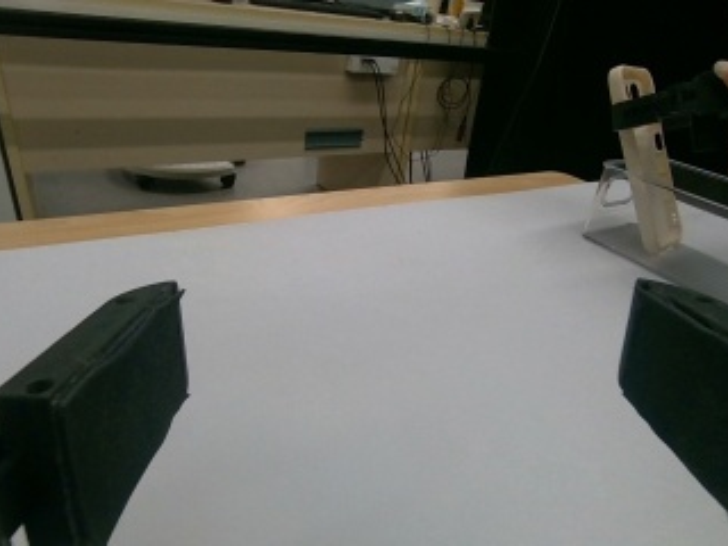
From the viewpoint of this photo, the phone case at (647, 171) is 44 cm away.
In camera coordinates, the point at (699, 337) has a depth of 8 cm.
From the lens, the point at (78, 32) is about 88 cm away.
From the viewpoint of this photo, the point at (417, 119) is 172 cm away.
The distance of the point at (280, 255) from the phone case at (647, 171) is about 33 cm.
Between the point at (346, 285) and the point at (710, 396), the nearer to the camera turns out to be the point at (710, 396).
